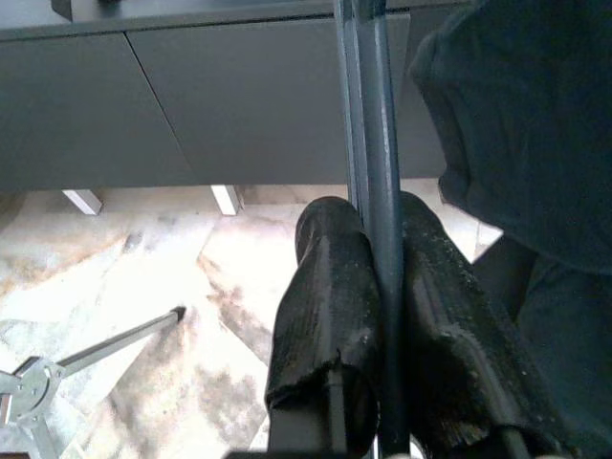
camera to point 253,290 longer than camera to point 359,299? Answer yes or no.
Yes.

camera to point 38,219 longer than camera to point 278,258? Answer yes or no.
Yes.

camera to point 101,275 longer than camera to point 103,429? Answer yes or no.
Yes.

Measure how far point 359,299 and point 253,290 are from each other.
86.5 centimeters.

